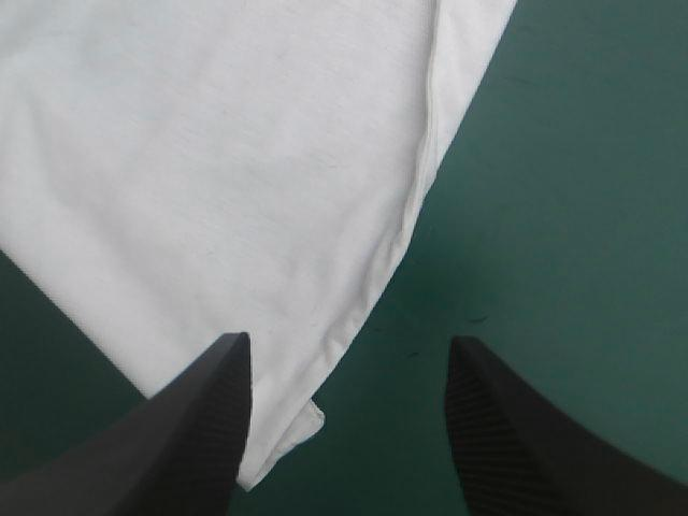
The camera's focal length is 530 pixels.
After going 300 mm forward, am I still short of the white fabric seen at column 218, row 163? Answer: Nope
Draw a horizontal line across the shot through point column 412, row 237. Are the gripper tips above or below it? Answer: Below
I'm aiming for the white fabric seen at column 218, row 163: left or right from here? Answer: Left
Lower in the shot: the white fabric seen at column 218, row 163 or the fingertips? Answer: The fingertips
